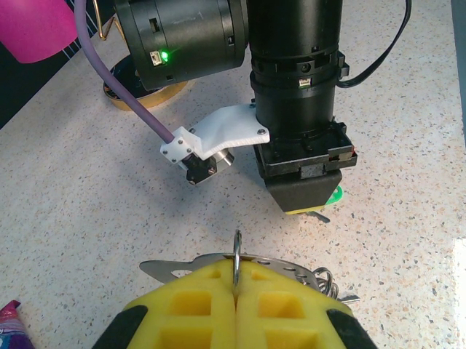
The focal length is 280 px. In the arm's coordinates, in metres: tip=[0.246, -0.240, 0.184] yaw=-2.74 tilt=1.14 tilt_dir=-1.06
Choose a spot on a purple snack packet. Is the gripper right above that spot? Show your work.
Purple snack packet: at (13, 337)
Spot straight below the gripper: (285, 343)
Offset right in the image ≈ -0.246 m
Offset up in the image ≈ 0.004 m
Image right, in the arm's axes = (cos(yaw), sin(yaw)) = (cos(-2.74), sin(-2.74)) = (-0.920, -0.391)
Image up, in the arm's axes = (-sin(yaw), cos(yaw)) = (0.391, -0.920)
Move = offset right × image right + offset up × image up = -0.246 × (-0.920, -0.391) + 0.004 × (0.391, -0.920) = (0.228, 0.093) m
Goal = tip + move = (0.246, -0.240) + (0.228, 0.093) = (0.474, -0.147) m
Distance to move = √(0.228² + 0.093²) = 0.246 m
Lined up (within 0.02 m)? 0.246 ≥ 0.02, so no
